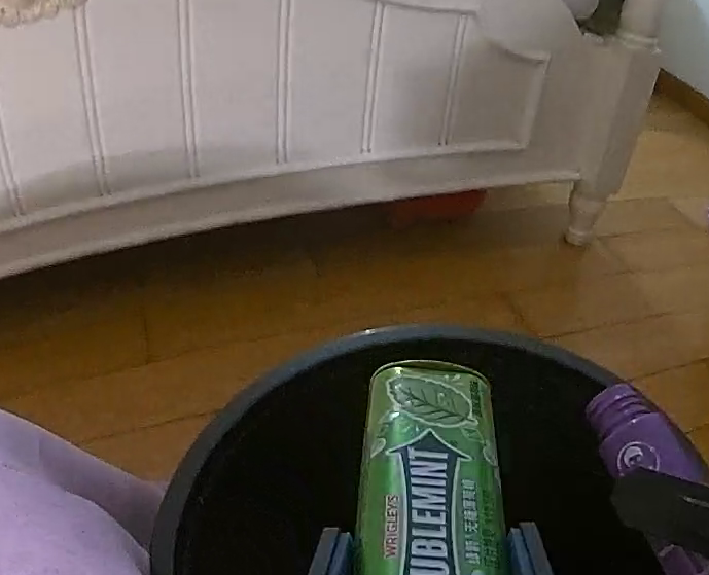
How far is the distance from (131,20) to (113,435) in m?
0.552

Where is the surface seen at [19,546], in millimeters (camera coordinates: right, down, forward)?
(-86, 60, 133)

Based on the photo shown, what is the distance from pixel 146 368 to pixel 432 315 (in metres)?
0.465

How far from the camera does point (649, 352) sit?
100.6 centimetres

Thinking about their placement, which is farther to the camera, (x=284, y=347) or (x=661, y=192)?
(x=661, y=192)

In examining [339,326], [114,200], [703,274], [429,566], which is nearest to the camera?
[429,566]

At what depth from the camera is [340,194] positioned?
1.010 m

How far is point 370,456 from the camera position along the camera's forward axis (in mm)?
130

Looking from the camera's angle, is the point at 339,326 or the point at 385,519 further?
the point at 339,326

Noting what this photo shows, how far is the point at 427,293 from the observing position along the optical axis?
1082 mm

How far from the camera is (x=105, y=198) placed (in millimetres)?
866

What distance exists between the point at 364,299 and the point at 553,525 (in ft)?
2.304

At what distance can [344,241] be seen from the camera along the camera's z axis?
117.9 cm

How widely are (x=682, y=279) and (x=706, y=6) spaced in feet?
4.122

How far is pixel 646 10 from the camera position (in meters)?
0.925

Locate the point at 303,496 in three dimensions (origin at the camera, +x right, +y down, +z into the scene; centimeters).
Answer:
(-3.3, 12.4, 36.7)

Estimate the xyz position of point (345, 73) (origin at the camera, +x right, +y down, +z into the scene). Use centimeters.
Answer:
(-1.9, -30.8, 87.9)

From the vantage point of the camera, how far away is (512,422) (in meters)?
0.365

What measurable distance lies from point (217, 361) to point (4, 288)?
480mm

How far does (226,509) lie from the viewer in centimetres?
30.4

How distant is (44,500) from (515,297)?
1014 millimetres

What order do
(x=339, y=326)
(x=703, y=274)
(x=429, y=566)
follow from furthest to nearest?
(x=703, y=274) → (x=339, y=326) → (x=429, y=566)

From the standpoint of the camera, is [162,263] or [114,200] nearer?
[114,200]
